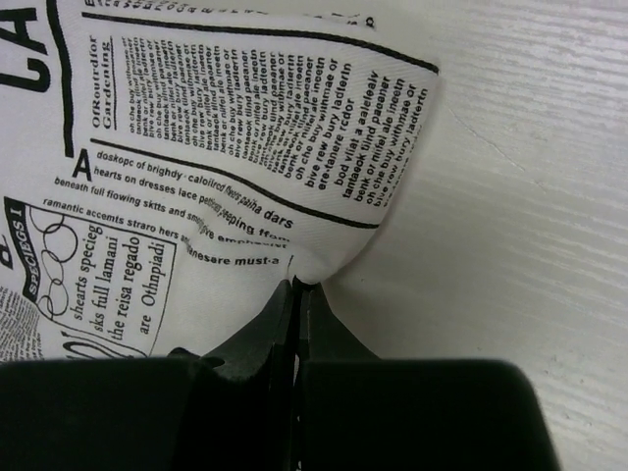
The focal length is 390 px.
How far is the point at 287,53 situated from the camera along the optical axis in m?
0.130

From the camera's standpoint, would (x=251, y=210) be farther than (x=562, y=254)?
Yes

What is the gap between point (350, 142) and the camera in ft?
0.425

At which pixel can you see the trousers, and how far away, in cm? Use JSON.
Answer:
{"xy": [196, 147], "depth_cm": 15.3}

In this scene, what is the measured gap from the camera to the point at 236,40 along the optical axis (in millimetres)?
135

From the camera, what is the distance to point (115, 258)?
0.560ft

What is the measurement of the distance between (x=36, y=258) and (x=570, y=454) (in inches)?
9.24

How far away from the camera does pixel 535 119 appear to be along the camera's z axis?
116mm

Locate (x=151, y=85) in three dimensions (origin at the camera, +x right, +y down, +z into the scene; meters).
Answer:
(-0.065, -0.061, 0.153)

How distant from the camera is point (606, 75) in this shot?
0.107 meters

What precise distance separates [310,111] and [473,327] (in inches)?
3.68

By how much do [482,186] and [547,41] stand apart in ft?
0.147

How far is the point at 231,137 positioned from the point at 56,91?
0.088 meters

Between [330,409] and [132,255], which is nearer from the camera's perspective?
[330,409]

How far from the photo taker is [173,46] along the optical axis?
14.5cm

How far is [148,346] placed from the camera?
17.4 cm

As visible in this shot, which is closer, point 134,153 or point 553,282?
point 553,282

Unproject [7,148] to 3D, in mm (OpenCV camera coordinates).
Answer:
(-145, -42, 180)
